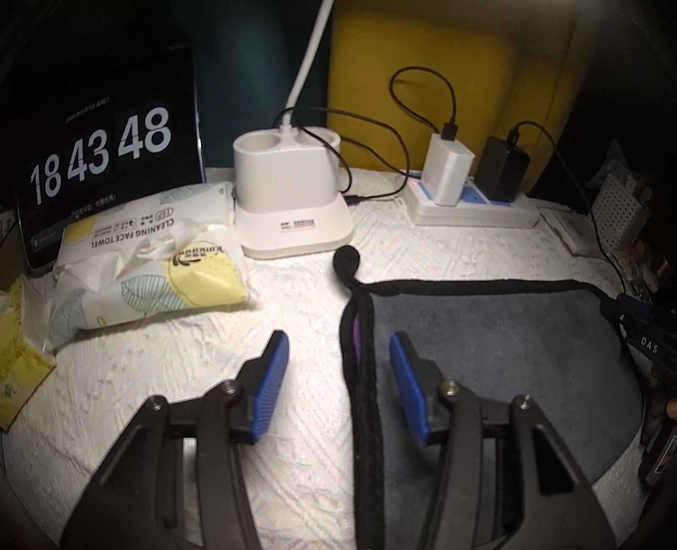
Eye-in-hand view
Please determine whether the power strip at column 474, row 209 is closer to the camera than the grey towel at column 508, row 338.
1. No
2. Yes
1. No

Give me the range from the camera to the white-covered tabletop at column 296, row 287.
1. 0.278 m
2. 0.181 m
2. 0.181 m

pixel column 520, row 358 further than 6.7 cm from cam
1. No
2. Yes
2. Yes

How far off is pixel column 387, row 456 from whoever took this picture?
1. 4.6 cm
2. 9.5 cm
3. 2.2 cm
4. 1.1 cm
2. 9.5 cm

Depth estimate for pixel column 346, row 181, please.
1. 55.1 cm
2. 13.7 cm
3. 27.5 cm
3. 27.5 cm

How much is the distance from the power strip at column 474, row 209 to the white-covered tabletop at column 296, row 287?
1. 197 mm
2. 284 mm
1. 197 mm

